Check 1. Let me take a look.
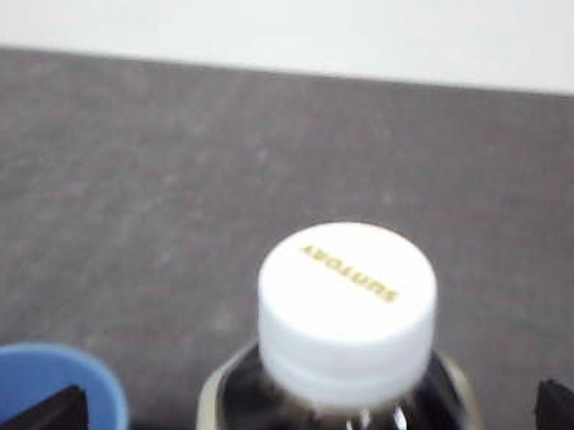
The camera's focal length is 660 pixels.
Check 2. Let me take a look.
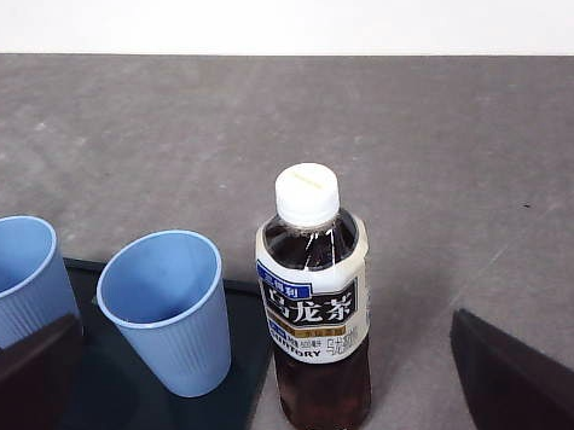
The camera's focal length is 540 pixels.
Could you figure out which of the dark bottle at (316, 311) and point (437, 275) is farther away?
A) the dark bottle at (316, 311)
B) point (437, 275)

B

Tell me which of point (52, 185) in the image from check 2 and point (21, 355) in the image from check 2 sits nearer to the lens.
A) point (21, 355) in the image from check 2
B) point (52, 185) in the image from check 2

A

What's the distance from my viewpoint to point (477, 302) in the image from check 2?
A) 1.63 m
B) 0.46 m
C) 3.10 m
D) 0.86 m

B

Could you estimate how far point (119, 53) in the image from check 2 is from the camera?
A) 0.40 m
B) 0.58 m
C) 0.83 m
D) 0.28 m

C

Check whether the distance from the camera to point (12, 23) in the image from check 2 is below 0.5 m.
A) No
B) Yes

A

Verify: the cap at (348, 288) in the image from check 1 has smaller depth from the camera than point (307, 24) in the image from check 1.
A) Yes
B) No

A

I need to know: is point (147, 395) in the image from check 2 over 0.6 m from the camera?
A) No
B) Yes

A

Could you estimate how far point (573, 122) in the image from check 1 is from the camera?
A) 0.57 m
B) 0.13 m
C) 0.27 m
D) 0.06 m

A

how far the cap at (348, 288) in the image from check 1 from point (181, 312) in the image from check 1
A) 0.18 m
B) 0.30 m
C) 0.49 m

B

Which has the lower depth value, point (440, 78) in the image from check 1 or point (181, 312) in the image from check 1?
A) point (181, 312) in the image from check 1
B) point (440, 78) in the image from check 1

A

